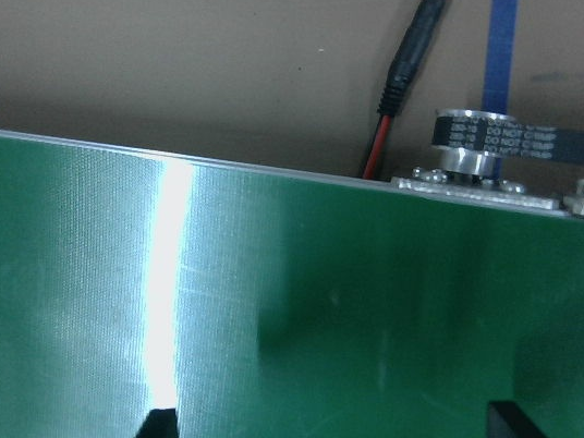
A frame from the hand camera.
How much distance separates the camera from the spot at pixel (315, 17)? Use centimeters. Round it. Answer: Roughly 22 cm from the viewpoint.
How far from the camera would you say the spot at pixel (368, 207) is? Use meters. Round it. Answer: 0.16 m from the camera.
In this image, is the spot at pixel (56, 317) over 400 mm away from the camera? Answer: Nope
